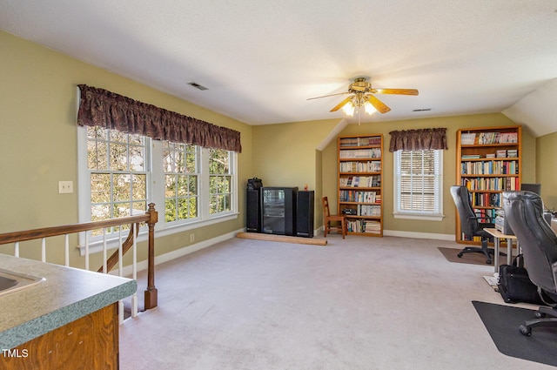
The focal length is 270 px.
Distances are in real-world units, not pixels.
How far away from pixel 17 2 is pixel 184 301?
2658 millimetres

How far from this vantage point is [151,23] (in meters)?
2.16

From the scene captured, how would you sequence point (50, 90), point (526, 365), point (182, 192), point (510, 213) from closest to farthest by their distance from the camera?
point (526, 365), point (510, 213), point (50, 90), point (182, 192)

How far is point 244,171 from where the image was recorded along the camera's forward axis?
586 centimetres

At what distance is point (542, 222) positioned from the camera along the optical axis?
2.01 metres

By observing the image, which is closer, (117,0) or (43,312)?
(43,312)

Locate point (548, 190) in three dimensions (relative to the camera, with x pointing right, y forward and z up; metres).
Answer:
(4.44, 4.50, -0.09)

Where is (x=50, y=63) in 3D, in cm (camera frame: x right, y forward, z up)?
(-216, 259, 115)

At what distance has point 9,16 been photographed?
2.07 m

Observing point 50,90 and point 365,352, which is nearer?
point 365,352

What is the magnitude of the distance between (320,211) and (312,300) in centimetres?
348

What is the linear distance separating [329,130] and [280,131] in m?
1.07

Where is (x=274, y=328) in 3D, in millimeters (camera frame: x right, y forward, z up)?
(-31, 2170, -1139)

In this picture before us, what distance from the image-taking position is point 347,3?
1.92 m

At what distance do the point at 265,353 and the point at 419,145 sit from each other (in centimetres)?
495

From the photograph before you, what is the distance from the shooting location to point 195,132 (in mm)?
4316

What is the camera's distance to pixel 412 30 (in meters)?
2.25

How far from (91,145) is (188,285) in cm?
189

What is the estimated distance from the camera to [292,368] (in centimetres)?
171

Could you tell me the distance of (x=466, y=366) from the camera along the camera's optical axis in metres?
1.73

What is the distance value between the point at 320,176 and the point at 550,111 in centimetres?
376

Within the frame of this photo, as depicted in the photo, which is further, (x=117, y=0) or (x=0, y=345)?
(x=117, y=0)

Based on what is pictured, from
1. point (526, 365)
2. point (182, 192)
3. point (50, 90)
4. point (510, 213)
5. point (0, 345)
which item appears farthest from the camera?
point (182, 192)
